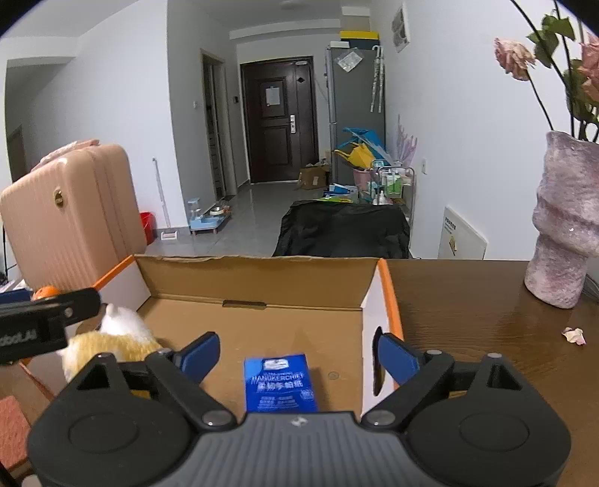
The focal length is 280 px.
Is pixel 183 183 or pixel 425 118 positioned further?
pixel 183 183

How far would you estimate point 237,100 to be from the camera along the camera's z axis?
368.6 centimetres

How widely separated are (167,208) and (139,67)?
4.974ft

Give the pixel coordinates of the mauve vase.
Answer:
[562, 224]

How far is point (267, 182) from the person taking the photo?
4.49 metres

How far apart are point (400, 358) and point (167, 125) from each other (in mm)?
2738

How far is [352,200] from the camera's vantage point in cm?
240.4

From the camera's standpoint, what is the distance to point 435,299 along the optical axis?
327mm

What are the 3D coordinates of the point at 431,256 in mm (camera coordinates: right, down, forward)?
(724, -75, 1430)

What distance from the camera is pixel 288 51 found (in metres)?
3.33

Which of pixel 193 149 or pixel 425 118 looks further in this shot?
pixel 193 149

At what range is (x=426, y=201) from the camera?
4.842ft

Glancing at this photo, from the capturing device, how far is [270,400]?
0.19 metres

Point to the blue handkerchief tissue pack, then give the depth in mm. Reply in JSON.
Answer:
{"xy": [279, 381], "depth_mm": 204}

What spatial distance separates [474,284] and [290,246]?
0.80 meters

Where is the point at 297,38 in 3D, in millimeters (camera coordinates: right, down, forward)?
(-48, -3561, 3172)

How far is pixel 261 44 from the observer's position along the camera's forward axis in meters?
3.26

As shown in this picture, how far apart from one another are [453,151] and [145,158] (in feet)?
8.49

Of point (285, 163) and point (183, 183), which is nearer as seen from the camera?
point (183, 183)
